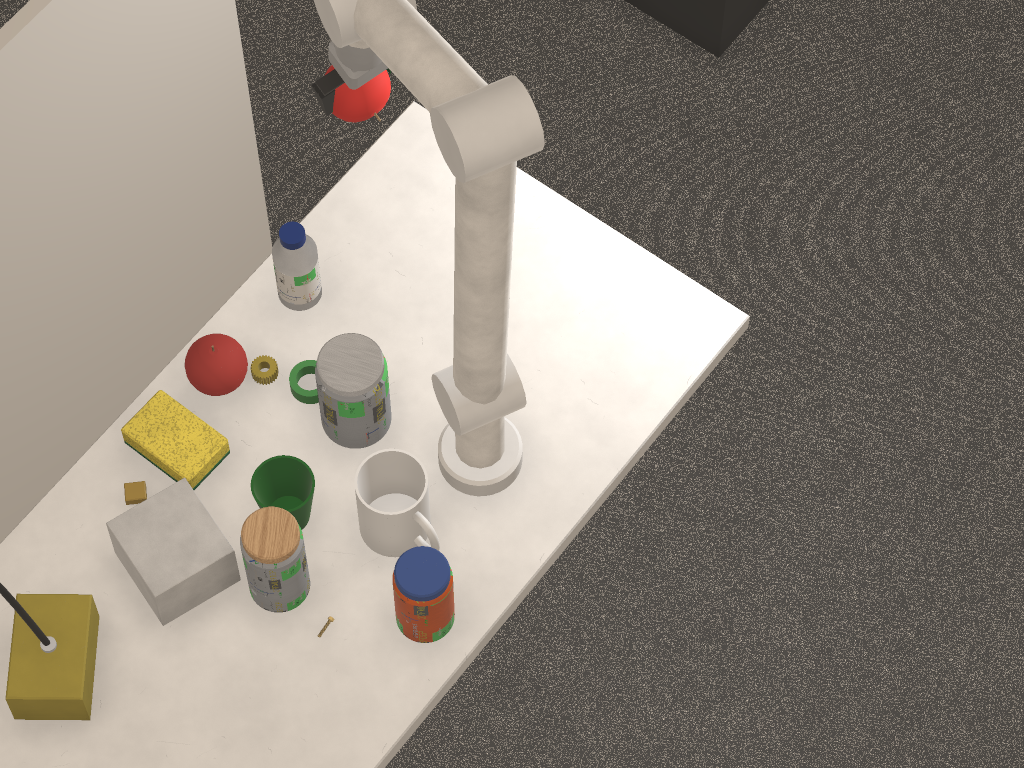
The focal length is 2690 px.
<question>What distance separates the sponge at <175, 440> from the camera, in m? No need to be exact. Format: JSON</question>
<answer>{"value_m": 3.1}</answer>
<question>Is the spot at pixel <944, 34> or is the spot at pixel <401, 323> the farther one from the camera? Format: JSON</question>
<answer>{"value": "spot at pixel <944, 34>"}</answer>
<question>What depth would a depth sensor at the camera report for the gear at <266, 375>, in m? No need to be exact. Format: JSON</question>
<answer>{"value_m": 3.1}</answer>
<question>Could you estimate how far the jar at <353, 390> is from the camera, in m? No need to be exact. Format: JSON</question>
<answer>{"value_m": 3.0}</answer>
<question>In this image, is the bottle at <296, 268> over 2 m away from the camera? Format: JSON</question>
<answer>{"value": true}</answer>
